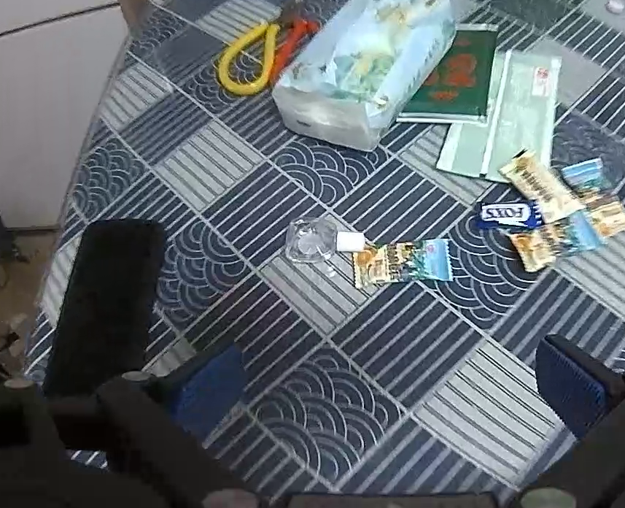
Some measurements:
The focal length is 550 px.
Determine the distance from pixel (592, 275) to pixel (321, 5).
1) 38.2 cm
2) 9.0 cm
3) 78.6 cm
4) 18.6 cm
1
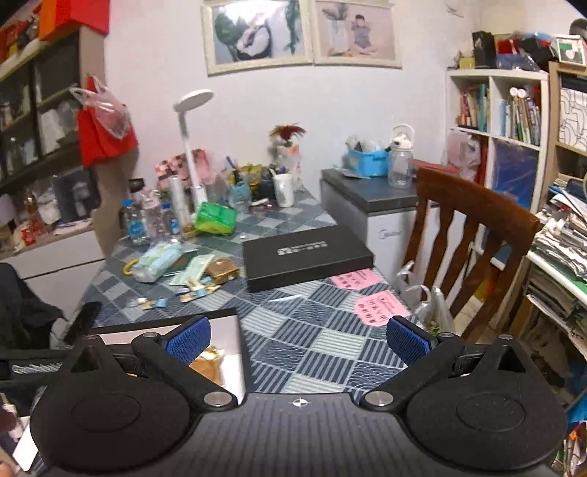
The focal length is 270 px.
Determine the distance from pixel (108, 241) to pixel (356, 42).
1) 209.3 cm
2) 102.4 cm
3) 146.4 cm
3
